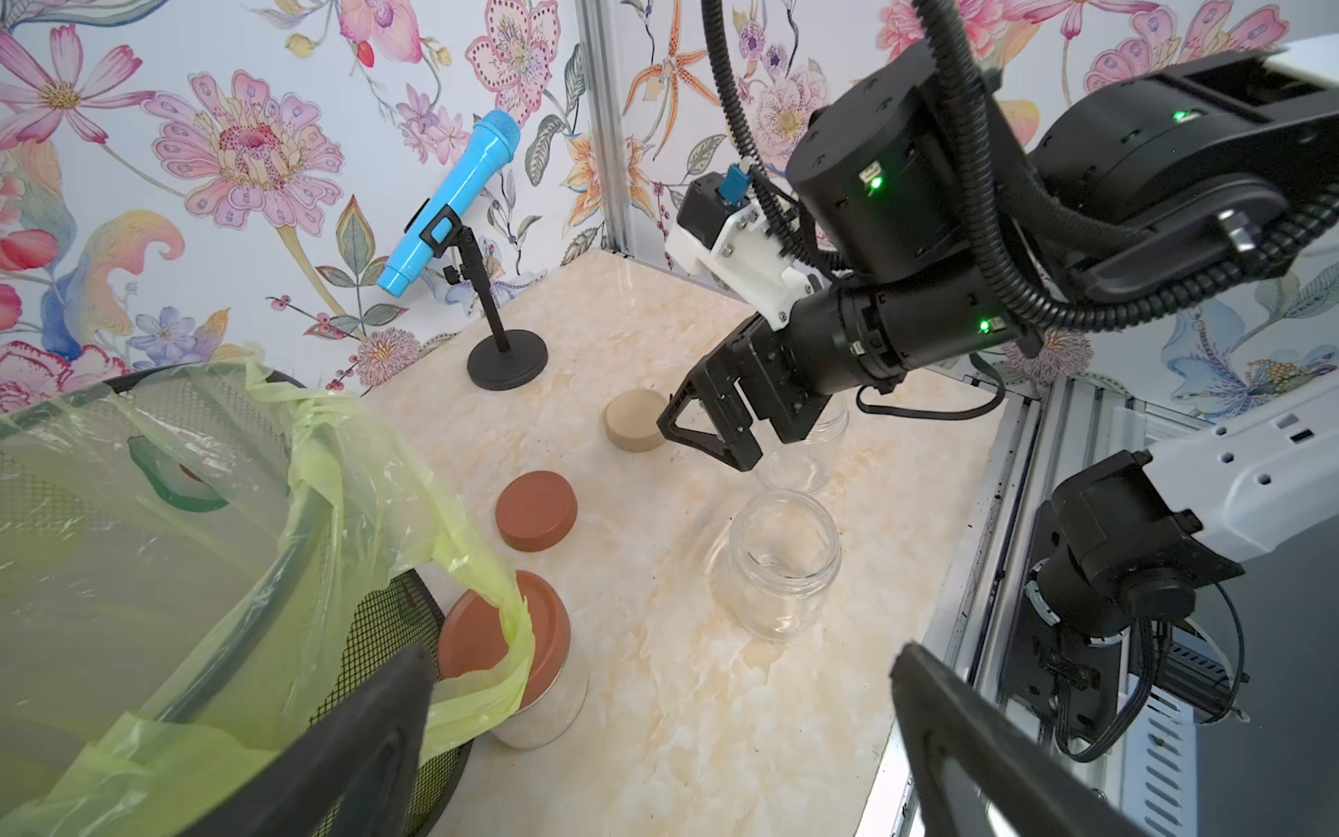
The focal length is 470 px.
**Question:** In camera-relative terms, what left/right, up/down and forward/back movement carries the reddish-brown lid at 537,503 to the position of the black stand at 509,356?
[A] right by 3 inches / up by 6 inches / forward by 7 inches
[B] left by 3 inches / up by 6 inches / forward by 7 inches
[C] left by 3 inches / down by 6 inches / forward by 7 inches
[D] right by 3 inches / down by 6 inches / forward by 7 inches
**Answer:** [B] left by 3 inches / up by 6 inches / forward by 7 inches

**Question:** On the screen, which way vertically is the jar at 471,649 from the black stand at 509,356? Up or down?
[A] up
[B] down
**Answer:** [B] down

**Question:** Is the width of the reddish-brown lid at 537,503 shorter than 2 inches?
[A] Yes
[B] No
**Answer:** [B] No

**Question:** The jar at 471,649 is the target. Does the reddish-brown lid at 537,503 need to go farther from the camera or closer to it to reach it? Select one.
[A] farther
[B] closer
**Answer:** [B] closer

